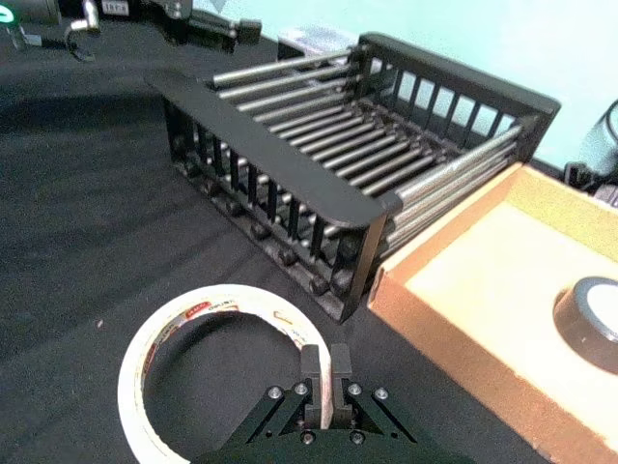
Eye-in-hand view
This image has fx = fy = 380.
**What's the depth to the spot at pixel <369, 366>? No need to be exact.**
22 centimetres.

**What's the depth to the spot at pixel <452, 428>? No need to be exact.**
20 centimetres.

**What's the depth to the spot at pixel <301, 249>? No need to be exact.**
25 centimetres.

